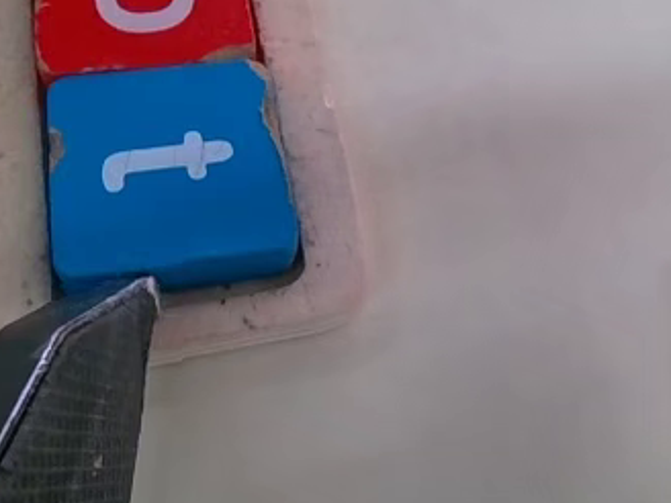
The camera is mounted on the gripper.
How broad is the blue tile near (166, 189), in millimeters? around 30 millimeters
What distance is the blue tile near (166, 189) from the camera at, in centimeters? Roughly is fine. around 11 centimeters
